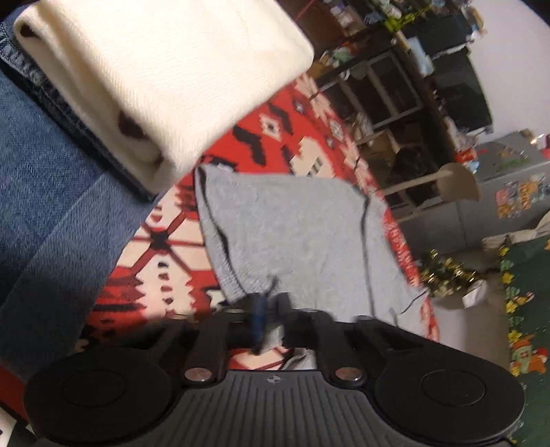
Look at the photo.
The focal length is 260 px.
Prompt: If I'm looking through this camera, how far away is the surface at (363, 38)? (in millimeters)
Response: 1127 millimeters

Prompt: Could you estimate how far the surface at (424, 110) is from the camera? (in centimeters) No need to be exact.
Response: 136 centimeters

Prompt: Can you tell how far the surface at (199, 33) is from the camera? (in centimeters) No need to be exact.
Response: 9 centimeters

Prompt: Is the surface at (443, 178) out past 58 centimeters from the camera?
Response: Yes

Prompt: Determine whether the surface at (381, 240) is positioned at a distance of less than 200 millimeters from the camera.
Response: No

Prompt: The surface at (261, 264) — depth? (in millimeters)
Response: 182 millimeters

